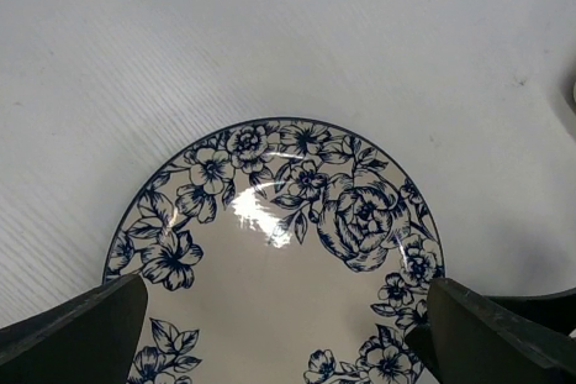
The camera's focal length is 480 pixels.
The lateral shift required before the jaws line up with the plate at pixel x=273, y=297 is 1.5 cm left.
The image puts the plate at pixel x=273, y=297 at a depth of 30.6 cm.
